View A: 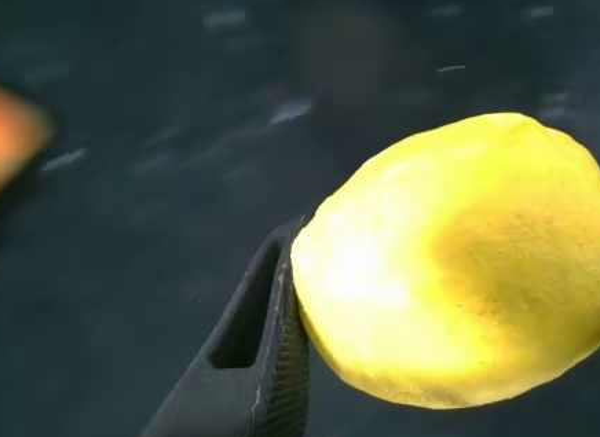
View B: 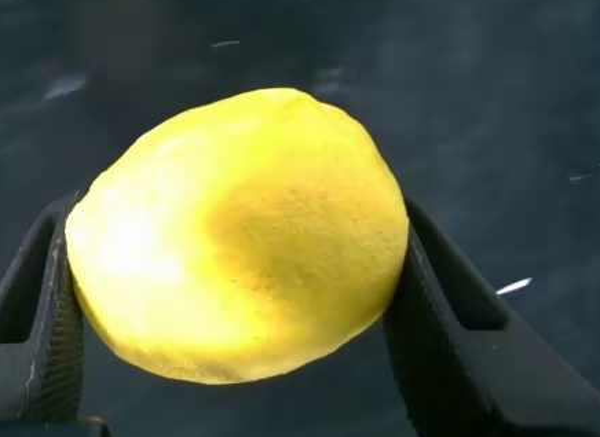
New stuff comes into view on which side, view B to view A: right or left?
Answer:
Left.
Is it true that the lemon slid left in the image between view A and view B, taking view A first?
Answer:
Yes.
